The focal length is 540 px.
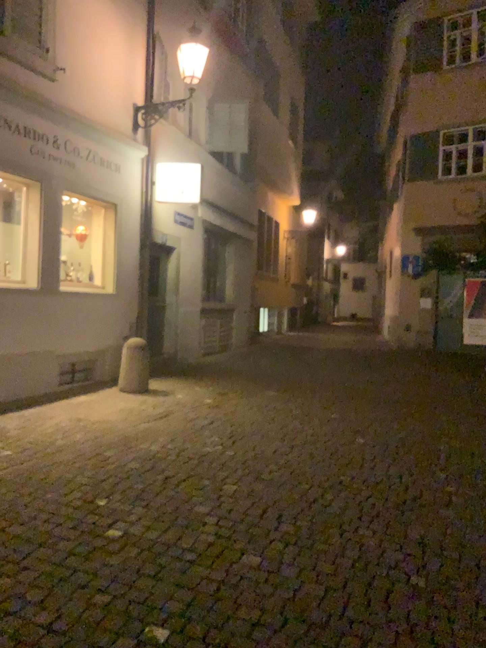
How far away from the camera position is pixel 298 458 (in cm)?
472

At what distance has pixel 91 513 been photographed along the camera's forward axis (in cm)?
337

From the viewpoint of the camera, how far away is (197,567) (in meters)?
2.85

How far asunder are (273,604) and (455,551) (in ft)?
4.38

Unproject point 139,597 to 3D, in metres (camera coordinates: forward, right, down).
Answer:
(2.55, -0.48, 1.32)

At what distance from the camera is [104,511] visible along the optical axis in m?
3.41

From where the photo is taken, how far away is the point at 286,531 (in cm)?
332

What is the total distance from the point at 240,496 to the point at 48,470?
1.43m

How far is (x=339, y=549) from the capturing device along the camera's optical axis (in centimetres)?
314

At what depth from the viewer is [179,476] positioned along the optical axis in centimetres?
410

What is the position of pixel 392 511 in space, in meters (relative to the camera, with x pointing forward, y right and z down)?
(3.74, 1.03, 1.34)

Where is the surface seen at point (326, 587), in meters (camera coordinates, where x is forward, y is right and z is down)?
(2.75, 0.43, 1.37)

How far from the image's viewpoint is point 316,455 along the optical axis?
482 centimetres

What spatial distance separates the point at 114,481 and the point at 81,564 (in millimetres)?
1107

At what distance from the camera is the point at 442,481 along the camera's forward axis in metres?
4.41
